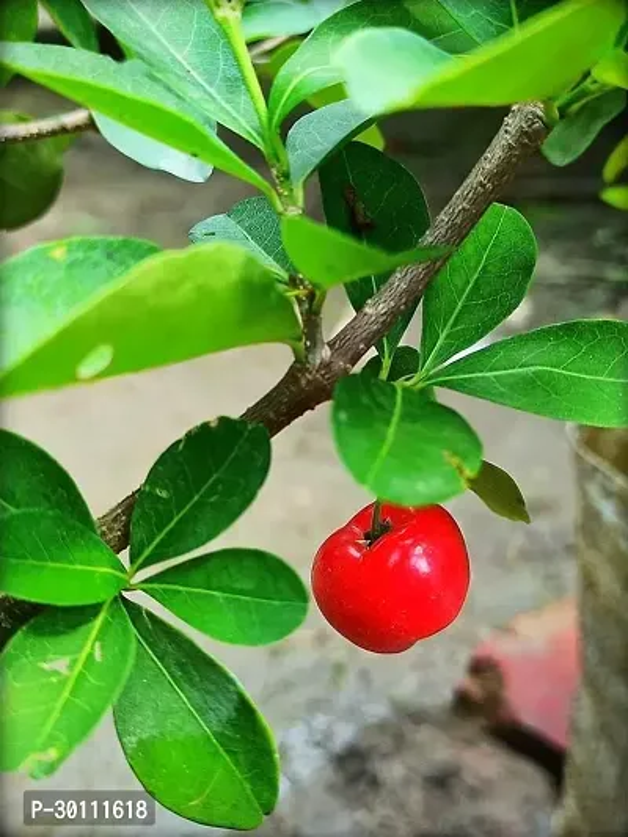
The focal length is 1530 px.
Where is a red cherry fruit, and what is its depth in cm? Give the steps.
Position in the image: (393, 577)
Opposite edges: (321, 611), (463, 544)
Size in the image = sqrt((463 - 321)^2 + (611 - 544)^2) = 157 px
True size ≈ 2.1 cm
Depth = focal length * true size / size in the image = 1530 * 2.1 / 157 = 20.5 cm
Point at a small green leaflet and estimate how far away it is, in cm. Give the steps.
Position in the image: (193, 732)
Opposite edges: (126, 603), (250, 828)
Size in the image = sqrt((250 - 126)^2 + (828 - 603)^2) = 257 px
True size ≈ 3.3 cm
Depth = focal length * true size / size in the image = 1530 * 3.3 / 257 = 19.6 cm
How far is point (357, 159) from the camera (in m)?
0.216
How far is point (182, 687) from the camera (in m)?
0.197
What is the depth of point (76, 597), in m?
0.190
